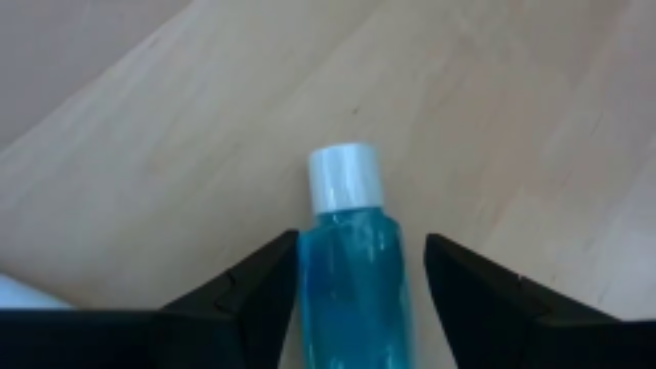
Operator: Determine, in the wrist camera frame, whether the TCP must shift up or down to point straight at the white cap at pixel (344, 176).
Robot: up
